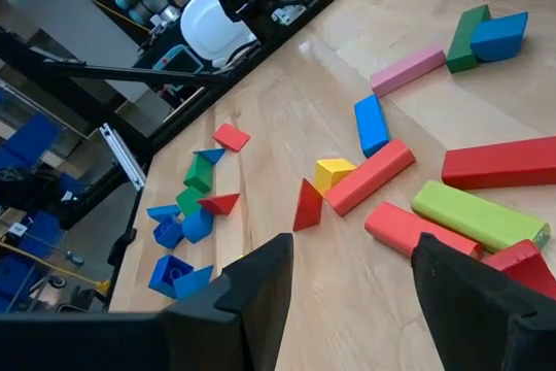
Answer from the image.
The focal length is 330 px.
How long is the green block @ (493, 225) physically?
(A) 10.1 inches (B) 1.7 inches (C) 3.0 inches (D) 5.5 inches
(C) 3.0 inches
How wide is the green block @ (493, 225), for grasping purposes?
1.0 inches
